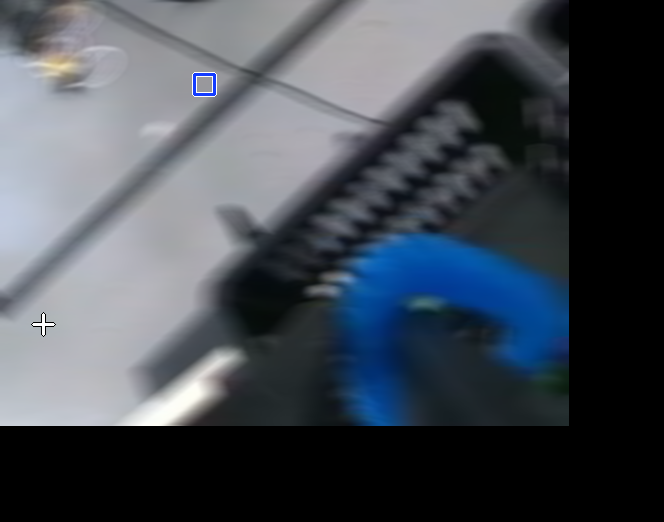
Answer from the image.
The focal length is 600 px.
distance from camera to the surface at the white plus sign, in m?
1.83

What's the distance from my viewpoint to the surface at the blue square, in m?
1.75

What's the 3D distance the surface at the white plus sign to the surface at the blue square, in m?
0.87

